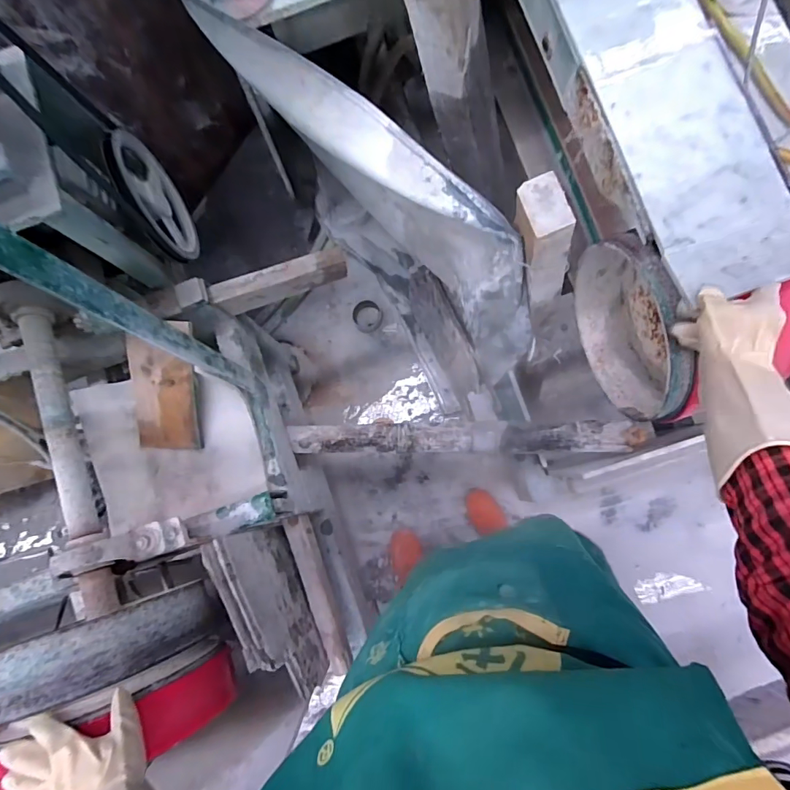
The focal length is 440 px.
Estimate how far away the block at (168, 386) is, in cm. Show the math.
Edges: (129, 335), (201, 448)
Physical size: about 25.6 cm
Apparent size = sqrt((201 - 129)^2 + (448 - 335)^2) = 134 px
Distance = focal length * physical size / apparent size = 440 * 25.6 / 134 = 84.1 cm
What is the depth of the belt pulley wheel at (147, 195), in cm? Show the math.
Edges: (107, 135), (198, 257)
Physical size: about 26.9 cm
Apparent size = sqrt((198 - 107)^2 + (257 - 135)^2) = 152 px
Distance = focal length * physical size / apparent size = 440 * 26.9 / 152 = 77.9 cm
